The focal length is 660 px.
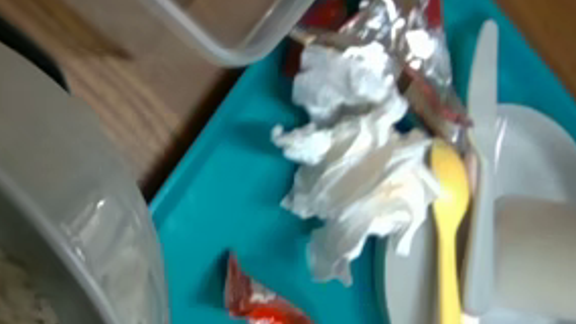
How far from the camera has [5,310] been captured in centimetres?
10.5

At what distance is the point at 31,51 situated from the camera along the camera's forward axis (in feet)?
0.847

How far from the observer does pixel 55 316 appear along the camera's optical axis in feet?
0.349

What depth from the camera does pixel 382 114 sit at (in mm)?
344

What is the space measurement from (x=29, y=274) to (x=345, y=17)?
0.929 ft

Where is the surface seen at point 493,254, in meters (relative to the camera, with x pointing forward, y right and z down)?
(0.424, 0.120, 0.055)

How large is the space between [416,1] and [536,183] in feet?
0.523

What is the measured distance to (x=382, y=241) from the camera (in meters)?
0.383

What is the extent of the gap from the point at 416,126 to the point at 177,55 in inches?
5.31

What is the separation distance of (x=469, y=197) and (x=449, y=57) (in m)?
0.084

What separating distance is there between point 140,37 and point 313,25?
0.299ft

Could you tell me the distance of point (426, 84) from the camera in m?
0.365

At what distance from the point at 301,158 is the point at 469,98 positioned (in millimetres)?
118

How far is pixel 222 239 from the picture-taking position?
0.344 m

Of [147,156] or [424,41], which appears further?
[424,41]

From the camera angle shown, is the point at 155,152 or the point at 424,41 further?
the point at 424,41

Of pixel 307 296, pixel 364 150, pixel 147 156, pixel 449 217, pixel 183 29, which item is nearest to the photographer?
pixel 183 29

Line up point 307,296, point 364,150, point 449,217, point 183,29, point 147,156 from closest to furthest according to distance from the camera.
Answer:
point 183,29 → point 147,156 → point 364,150 → point 307,296 → point 449,217

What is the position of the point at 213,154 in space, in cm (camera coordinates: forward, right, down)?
(34.0, -3.9, -0.4)

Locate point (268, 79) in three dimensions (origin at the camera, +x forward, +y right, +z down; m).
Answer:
(0.355, -0.011, -0.044)

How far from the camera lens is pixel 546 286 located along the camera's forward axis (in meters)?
0.407

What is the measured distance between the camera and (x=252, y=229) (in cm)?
35.4

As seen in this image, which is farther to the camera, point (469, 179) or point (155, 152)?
point (469, 179)
